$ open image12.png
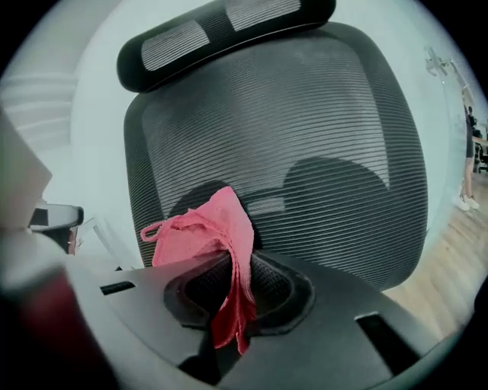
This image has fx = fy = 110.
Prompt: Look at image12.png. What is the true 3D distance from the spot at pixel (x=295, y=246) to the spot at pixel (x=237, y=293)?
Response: around 73mm

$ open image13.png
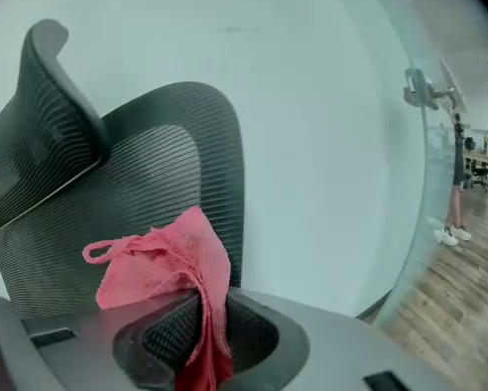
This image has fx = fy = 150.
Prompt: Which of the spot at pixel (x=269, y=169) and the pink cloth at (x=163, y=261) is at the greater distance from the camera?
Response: the spot at pixel (x=269, y=169)

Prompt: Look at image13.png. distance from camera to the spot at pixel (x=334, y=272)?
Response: around 157mm

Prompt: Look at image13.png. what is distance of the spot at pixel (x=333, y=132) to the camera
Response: around 184mm

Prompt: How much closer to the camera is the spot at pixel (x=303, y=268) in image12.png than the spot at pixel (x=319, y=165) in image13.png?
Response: 108mm

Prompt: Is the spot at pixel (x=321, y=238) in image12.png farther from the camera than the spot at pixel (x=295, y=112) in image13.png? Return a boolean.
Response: false

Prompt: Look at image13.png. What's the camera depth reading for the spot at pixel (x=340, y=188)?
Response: around 170mm

